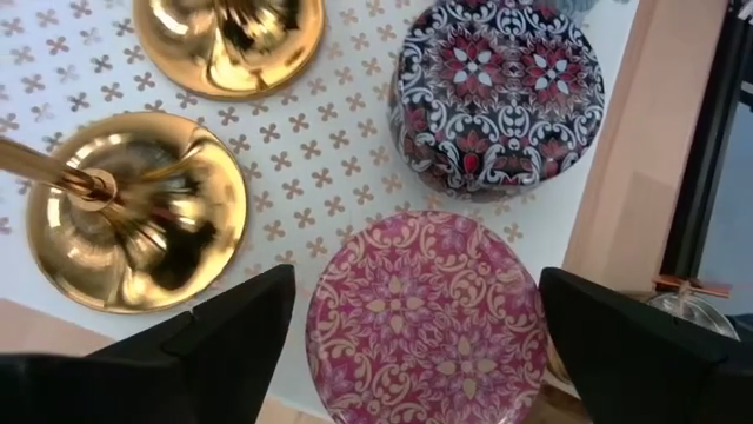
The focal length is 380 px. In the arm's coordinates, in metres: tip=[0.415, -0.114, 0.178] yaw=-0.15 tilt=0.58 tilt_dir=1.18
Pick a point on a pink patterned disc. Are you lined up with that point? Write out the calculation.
Pink patterned disc: at (430, 312)
Going straight down, the gripper lands at: (415, 282)
Offset right in the image ≈ 0.000 m
Offset up in the image ≈ -0.008 m
Image right, in the arm's axes = (cos(yaw), sin(yaw)) = (cos(-0.15), sin(-0.15)) = (0.989, -0.149)
Image up, in the arm's axes = (-sin(yaw), cos(yaw)) = (0.149, 0.989)
Move = offset right × image right + offset up × image up = 0.000 × (0.989, -0.149) + (-0.008) × (0.149, 0.989) = (-0.001, -0.008) m
Target = tip + move = (0.415, -0.114) + (-0.001, -0.008) = (0.414, -0.122) m
Distance to move = √((-0.001)² + (-0.008)²) = 0.008 m
Lined up (within 0.02 m)? 0.008 < 0.02, so yes
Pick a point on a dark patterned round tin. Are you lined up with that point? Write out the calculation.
Dark patterned round tin: at (500, 95)
Going straight down, the gripper lands at: (415, 282)
Offset right in the image ≈ 0.021 m
Offset up in the image ≈ 0.050 m
Image right, in the arm's axes = (cos(yaw), sin(yaw)) = (cos(-0.15), sin(-0.15)) = (0.989, -0.149)
Image up, in the arm's axes = (-sin(yaw), cos(yaw)) = (0.149, 0.989)
Move = offset right × image right + offset up × image up = 0.021 × (0.989, -0.149) + 0.050 × (0.149, 0.989) = (0.028, 0.046) m
Target = tip + move = (0.415, -0.114) + (0.028, 0.046) = (0.443, -0.068) m
Distance to move = √(0.028² + 0.046²) = 0.054 m
Lined up (within 0.02 m)? 0.054 ≥ 0.02, so no
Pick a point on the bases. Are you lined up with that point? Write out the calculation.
Bases: at (134, 224)
Going straight down, the gripper lands at: (415, 282)
Offset right in the image ≈ -0.083 m
Offset up in the image ≈ 0.017 m
Image right, in the arm's axes = (cos(yaw), sin(yaw)) = (cos(-0.15), sin(-0.15)) = (0.989, -0.149)
Image up, in the arm's axes = (-sin(yaw), cos(yaw)) = (0.149, 0.989)
Move = offset right × image right + offset up × image up = -0.083 × (0.989, -0.149) + 0.017 × (0.149, 0.989) = (-0.080, 0.029) m
Target = tip + move = (0.415, -0.114) + (-0.080, 0.029) = (0.335, -0.085) m
Distance to move = √((-0.080)² + 0.029²) = 0.085 m
Lined up (within 0.02 m)? 0.085 ≥ 0.02, so no
